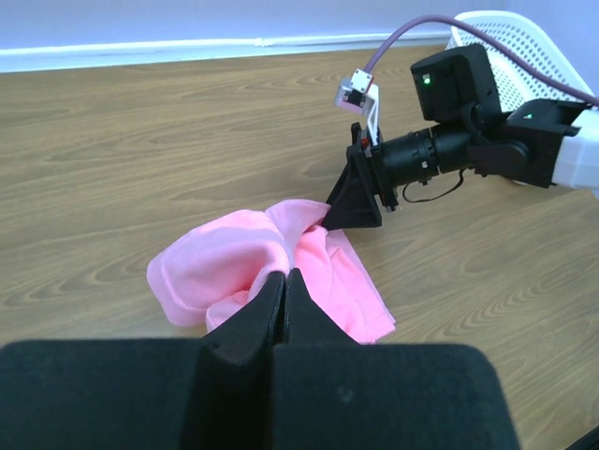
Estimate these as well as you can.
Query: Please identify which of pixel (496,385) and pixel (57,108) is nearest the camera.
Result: pixel (496,385)
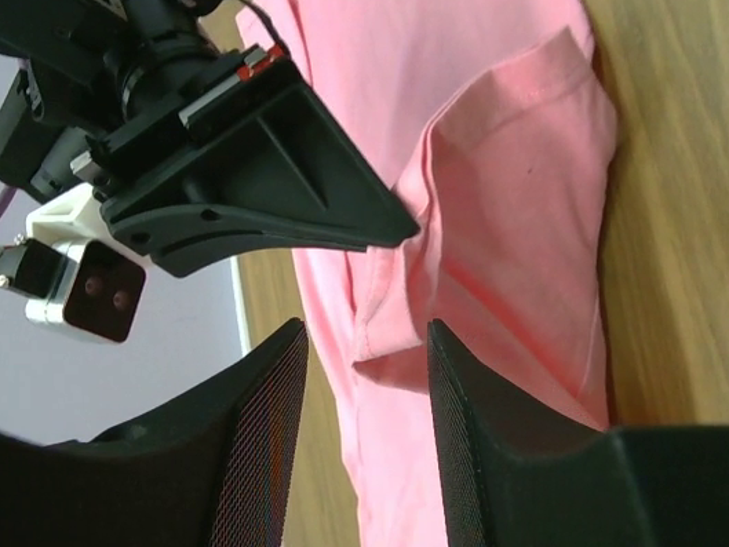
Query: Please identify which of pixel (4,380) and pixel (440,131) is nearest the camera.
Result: pixel (440,131)
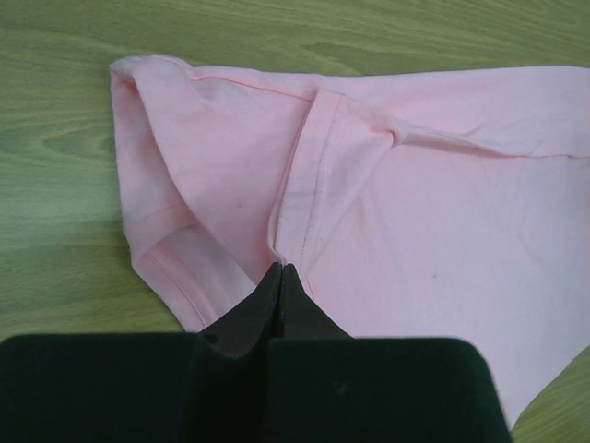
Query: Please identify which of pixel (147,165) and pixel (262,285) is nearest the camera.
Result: pixel (262,285)
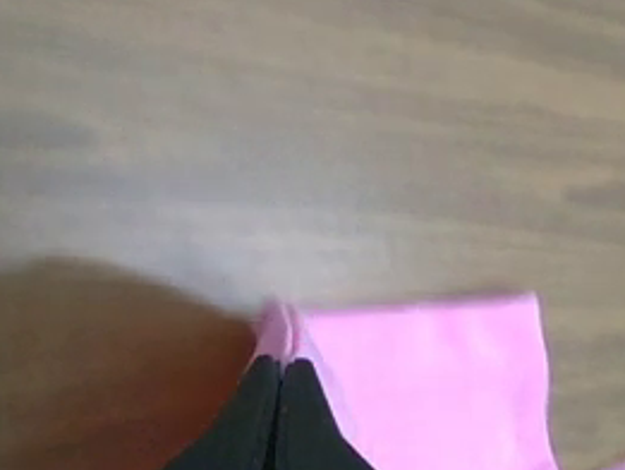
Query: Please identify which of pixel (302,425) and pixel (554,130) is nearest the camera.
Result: pixel (302,425)
